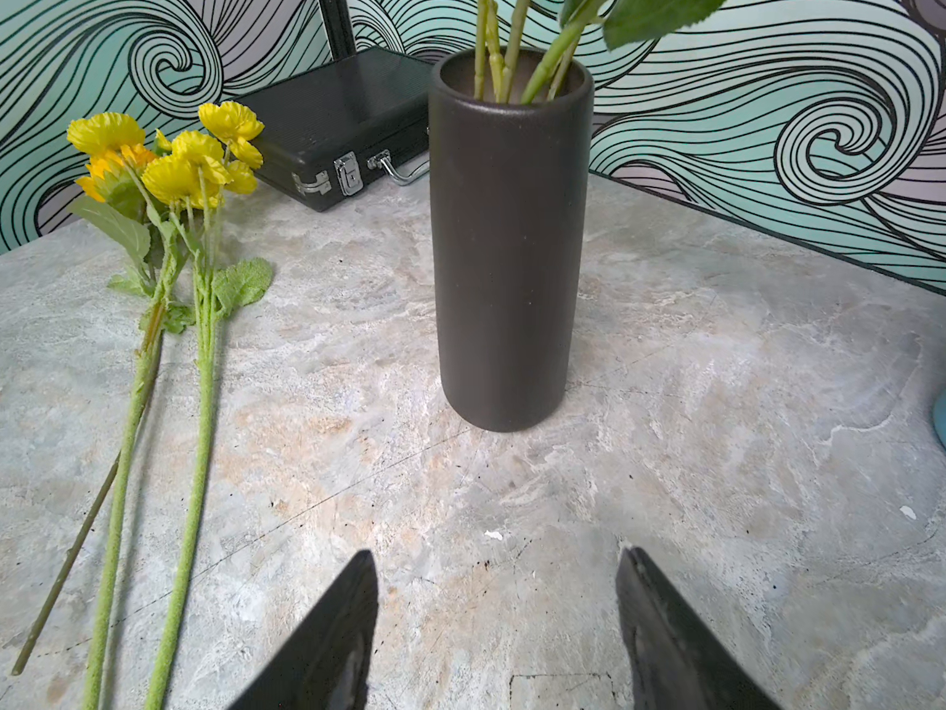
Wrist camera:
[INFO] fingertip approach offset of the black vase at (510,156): 130 millimeters
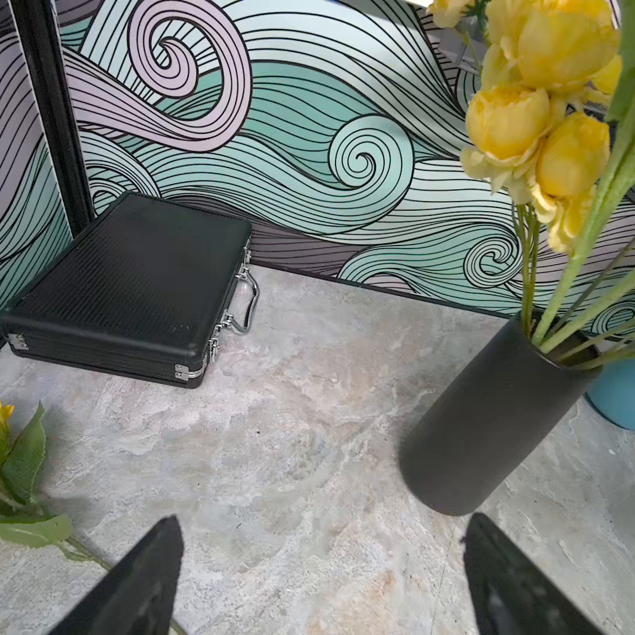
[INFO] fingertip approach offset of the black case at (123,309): 304 millimeters
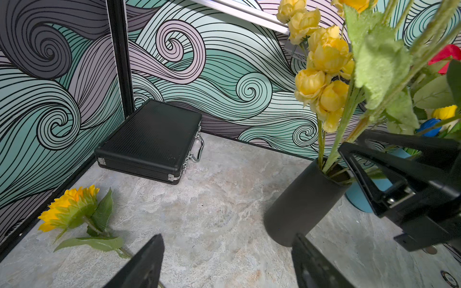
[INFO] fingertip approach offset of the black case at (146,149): 316 millimeters
